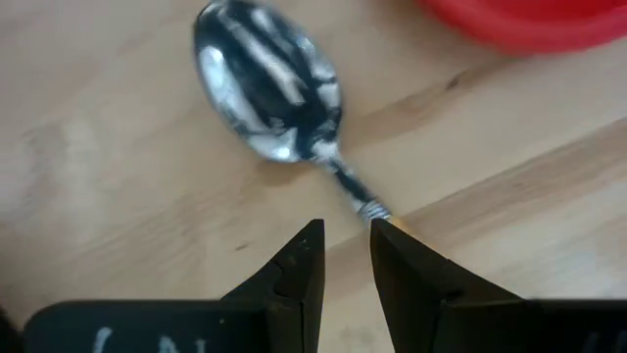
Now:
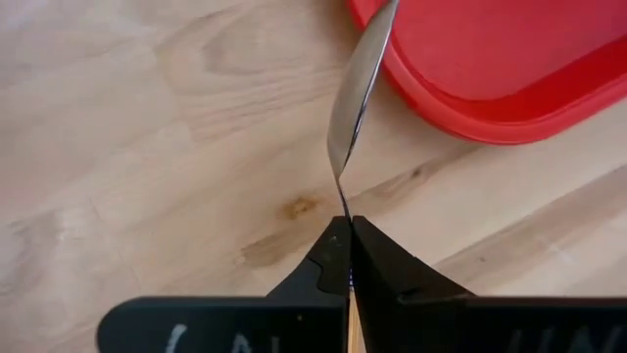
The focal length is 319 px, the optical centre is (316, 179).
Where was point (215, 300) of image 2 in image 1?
on the gripper
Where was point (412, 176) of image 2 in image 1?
[447, 88]
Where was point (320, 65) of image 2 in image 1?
out of view
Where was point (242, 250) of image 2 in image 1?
[255, 166]
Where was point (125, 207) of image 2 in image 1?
[129, 119]
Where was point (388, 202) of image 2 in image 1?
[415, 118]
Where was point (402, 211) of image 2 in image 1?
[431, 129]
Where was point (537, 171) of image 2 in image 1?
[603, 83]
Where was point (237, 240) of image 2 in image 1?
[248, 157]
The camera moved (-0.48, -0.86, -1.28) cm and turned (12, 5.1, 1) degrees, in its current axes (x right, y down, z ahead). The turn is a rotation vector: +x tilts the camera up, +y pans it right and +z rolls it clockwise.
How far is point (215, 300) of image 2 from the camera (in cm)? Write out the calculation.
In image 1: it moves with the camera, so can't triangulate
Depth ≈ 3.6 cm
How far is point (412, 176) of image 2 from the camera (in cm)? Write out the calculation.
In image 1: (447, 88)
Lens distortion: small
Without the rotation = (447, 88) rotated by (-12, -5.1, -1) degrees = (410, 157)
Disparity in y = 157 - 176 = -19 px
Pixels from centre = 157 - 179 = -22 px
Depth = (focal length × move down - pixels from centre × move ahead) / disparity = (319 × (-0.86) - (-22) × (-1.28)) / (-19) = (-274.34 - 28.16) / (-19) = -302.5 / (-19) = 15.9 cm
